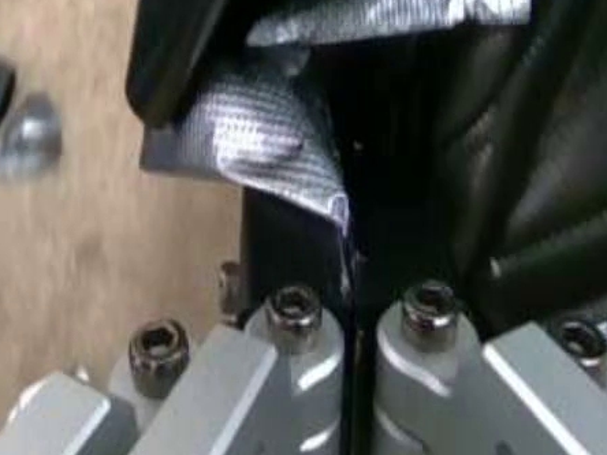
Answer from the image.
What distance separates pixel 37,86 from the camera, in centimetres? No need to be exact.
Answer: 40 centimetres
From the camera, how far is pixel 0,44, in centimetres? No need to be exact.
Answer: 42 centimetres
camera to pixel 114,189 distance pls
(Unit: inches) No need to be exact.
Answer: 15 inches
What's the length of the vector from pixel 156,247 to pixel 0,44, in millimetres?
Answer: 165 millimetres
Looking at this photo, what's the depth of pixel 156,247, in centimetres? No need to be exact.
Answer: 36 centimetres
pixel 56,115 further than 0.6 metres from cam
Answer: nope
